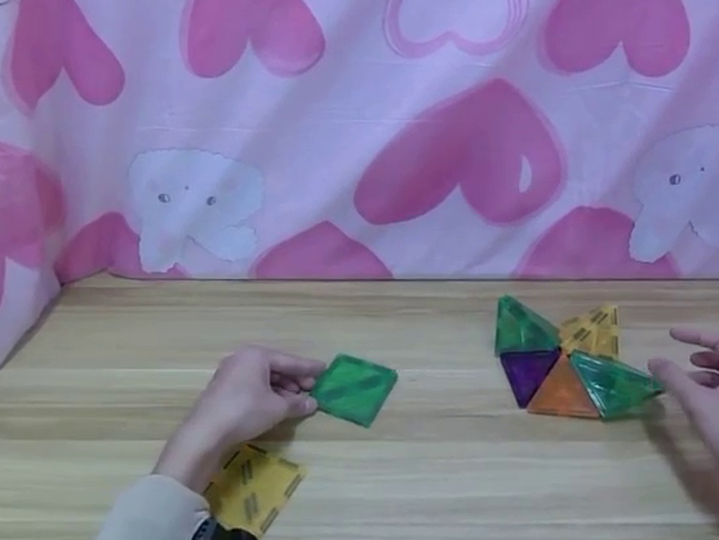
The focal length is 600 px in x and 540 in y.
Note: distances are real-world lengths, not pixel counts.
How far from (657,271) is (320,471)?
0.481 metres

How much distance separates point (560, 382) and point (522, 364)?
44 millimetres

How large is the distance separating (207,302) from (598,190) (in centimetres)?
49.7

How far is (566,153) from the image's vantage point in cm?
65.2

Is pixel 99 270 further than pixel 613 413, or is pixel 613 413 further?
pixel 99 270

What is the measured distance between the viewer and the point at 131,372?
67.6 cm

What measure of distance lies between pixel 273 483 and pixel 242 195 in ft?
1.132

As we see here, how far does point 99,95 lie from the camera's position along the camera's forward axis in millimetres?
647

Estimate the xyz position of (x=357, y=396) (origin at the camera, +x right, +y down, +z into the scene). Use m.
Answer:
(0.000, 0.141, 0.648)

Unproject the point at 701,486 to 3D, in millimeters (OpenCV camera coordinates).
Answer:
(305, 213, 541)

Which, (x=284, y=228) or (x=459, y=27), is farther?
(x=284, y=228)

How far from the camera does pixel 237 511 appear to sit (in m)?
0.564

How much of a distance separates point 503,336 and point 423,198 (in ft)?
0.657

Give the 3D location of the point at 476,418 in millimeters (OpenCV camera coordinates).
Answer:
(118, 161, 616)

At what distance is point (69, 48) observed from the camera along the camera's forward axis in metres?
0.612

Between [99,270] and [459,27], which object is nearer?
[459,27]

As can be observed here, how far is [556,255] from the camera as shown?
2.437 feet

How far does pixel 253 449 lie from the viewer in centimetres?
60.7

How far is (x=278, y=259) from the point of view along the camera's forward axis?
78.2 centimetres

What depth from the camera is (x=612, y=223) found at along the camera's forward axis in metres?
0.707

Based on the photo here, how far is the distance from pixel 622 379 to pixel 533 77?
35.7 cm
